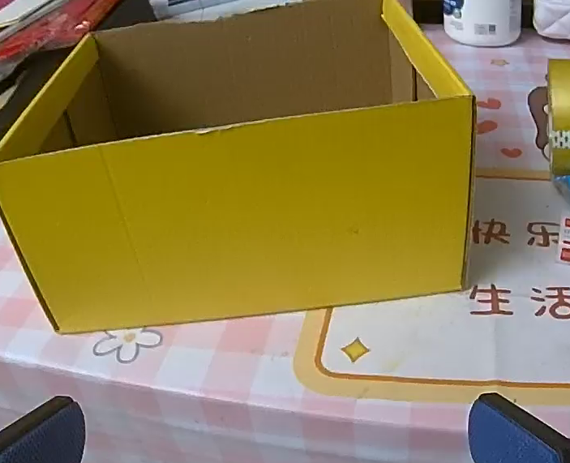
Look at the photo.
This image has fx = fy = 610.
1. What depth would a depth sensor at the camera report for the surface at 0,208?
A: 13 cm
B: 62 cm
C: 133 cm
D: 29 cm
D
2. How far away from the viewer does the surface at 293,154 sit?
A: 15 cm
B: 28 cm
C: 8 cm
B
3. How far is the surface at 396,190 from where the picture was taken?
A: 9 cm
B: 51 cm
C: 17 cm
D: 29 cm
D
